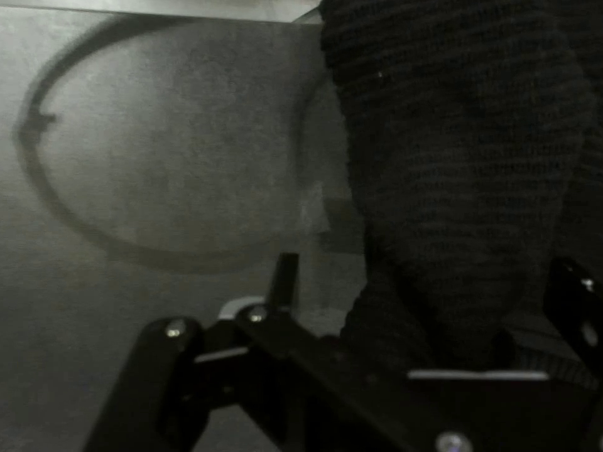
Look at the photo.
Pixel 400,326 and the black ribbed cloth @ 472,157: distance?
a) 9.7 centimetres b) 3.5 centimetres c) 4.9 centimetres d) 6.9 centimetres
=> d)
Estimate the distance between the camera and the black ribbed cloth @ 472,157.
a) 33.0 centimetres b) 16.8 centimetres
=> b)
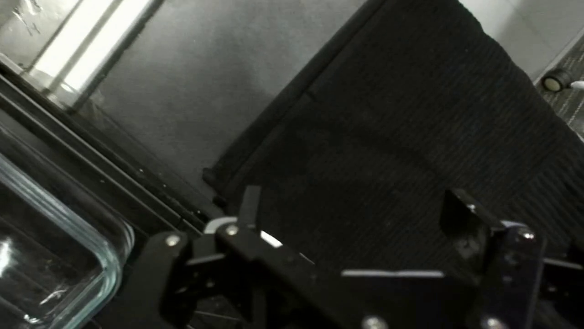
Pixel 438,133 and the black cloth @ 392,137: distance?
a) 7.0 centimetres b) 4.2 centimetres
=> b)
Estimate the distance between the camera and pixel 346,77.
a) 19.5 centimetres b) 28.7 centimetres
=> b)
